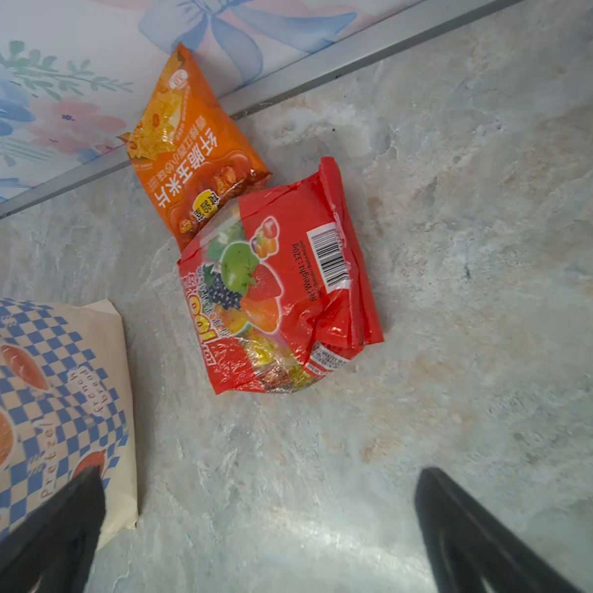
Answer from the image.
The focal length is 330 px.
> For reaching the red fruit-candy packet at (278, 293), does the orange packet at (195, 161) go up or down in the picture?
down
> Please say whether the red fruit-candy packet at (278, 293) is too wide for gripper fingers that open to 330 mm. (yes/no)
no
